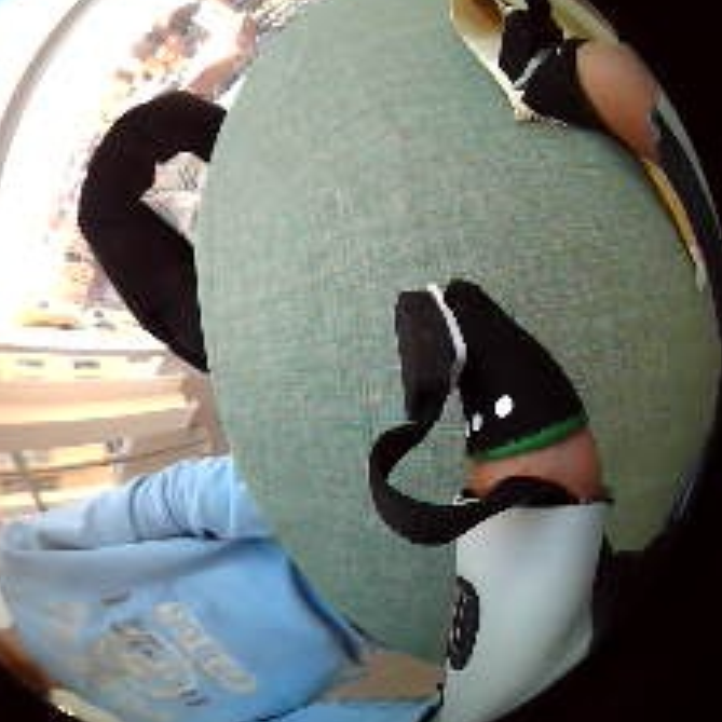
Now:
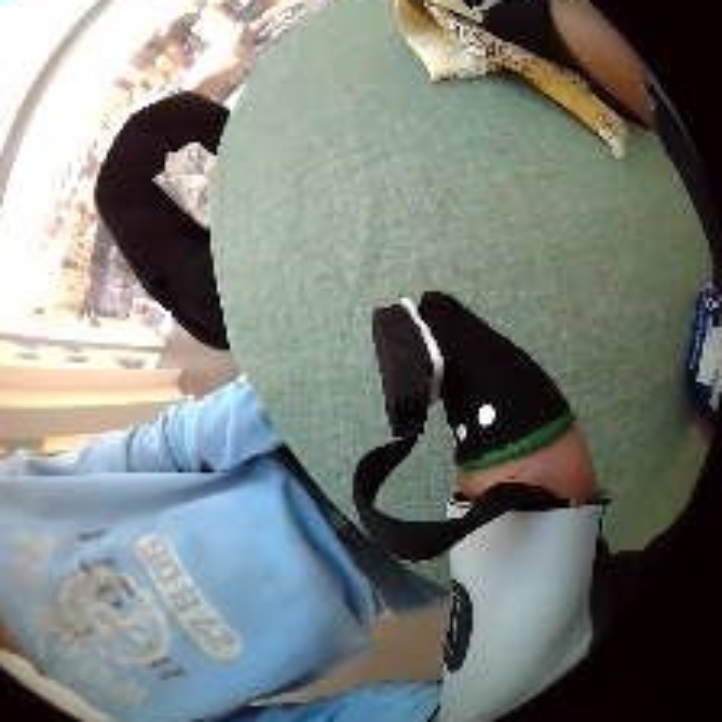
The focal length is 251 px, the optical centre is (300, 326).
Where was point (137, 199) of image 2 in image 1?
[123, 219]
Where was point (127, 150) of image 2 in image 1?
[110, 164]
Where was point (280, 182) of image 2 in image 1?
[279, 255]
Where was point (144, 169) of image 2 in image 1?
[130, 186]
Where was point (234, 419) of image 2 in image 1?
[235, 501]
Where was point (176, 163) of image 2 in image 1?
[167, 176]
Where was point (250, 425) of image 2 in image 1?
[250, 513]
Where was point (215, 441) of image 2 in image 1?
[218, 519]
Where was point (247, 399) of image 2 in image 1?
[250, 489]
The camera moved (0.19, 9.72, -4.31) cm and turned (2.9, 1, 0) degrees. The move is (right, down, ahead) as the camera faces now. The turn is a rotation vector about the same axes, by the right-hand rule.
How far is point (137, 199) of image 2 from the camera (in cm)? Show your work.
Same point in image 1: (123, 219)
Lens distortion: too large to triangulate
Estimated depth: about 49.2 cm
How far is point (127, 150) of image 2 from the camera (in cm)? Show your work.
Same point in image 1: (110, 164)
Lens distortion: too large to triangulate
Estimated depth: about 46.2 cm
